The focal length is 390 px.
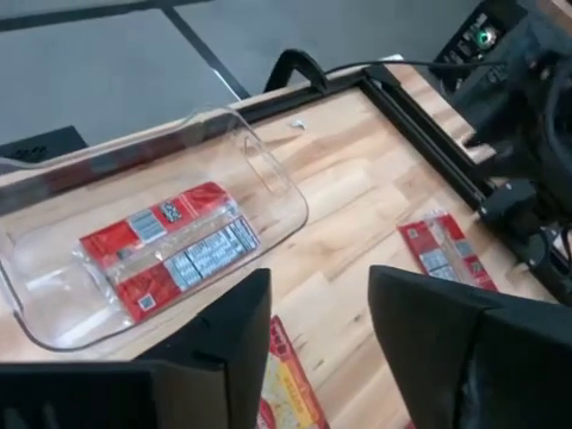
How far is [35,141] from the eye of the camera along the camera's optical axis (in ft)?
2.37

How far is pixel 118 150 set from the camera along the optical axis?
43.0 centimetres

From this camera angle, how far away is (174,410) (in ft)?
0.15

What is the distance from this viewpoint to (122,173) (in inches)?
17.30

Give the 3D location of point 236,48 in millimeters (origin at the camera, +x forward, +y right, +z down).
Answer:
(1928, -248, -831)

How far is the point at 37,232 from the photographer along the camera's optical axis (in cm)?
37.5

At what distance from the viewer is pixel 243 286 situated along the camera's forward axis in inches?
3.64

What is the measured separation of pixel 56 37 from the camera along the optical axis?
5.013 ft

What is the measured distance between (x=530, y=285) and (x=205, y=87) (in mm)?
1480

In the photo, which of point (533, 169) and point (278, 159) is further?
point (278, 159)

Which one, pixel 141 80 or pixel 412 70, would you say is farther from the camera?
pixel 141 80

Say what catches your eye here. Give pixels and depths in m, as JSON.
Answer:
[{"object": "red popcorn bag", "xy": [172, 249], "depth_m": 0.416}]

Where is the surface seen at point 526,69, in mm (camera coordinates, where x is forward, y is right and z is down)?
(320, 199, -120)

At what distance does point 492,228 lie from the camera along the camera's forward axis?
63.7 cm

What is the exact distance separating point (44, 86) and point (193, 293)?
53.81 inches

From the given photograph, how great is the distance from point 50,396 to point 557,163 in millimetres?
375

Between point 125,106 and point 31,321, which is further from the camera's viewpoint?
point 125,106

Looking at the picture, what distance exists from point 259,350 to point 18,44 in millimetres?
1813
